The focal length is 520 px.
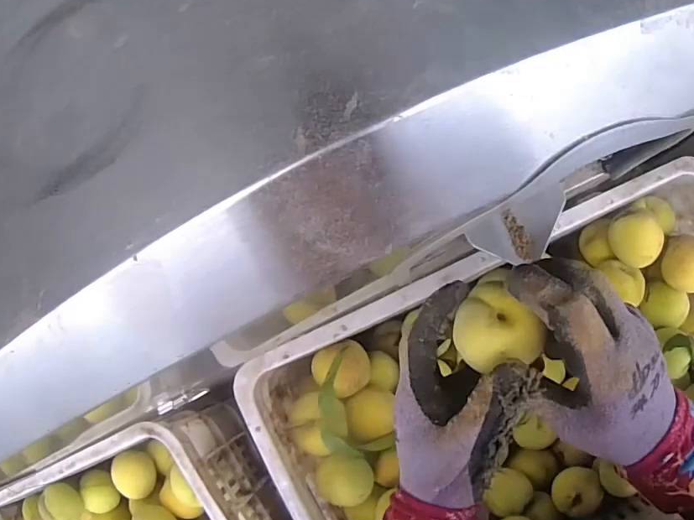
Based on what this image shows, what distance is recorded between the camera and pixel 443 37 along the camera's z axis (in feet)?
0.527

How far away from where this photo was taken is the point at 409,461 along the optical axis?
29.7cm

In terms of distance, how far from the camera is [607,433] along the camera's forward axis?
10.10 inches

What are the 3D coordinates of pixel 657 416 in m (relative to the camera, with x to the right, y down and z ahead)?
(0.178, 0.092, 0.250)

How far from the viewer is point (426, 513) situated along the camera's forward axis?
0.282m

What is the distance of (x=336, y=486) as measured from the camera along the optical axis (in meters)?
0.483

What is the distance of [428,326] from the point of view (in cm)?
31.6

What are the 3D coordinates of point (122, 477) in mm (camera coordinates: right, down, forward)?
(-296, 264, 571)

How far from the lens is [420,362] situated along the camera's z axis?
0.312m

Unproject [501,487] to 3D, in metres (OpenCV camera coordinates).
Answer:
(0.163, 0.250, 0.508)

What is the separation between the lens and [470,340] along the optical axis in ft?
0.959

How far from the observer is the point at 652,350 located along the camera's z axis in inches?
9.84
